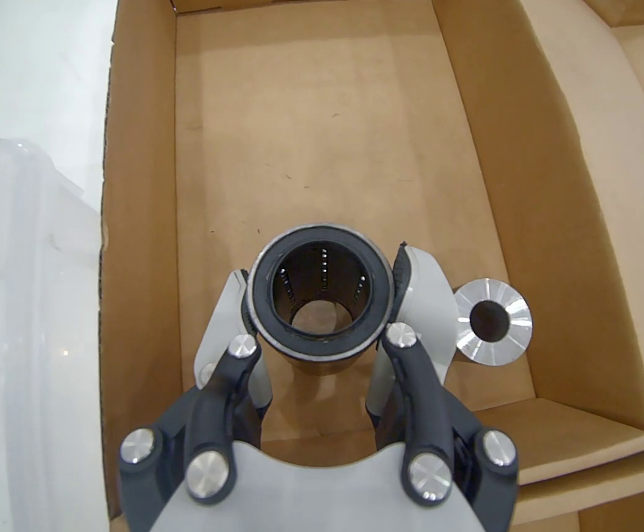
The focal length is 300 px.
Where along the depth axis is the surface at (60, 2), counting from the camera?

Approximately 9.2 inches.

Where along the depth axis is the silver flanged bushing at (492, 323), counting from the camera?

Approximately 5.1 inches.

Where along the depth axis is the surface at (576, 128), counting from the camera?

Approximately 5.0 inches.

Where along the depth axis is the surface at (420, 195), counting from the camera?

Approximately 7.6 inches.

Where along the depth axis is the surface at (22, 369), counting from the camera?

Approximately 6.8 inches.

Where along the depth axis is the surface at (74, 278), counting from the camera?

Approximately 7.3 inches.

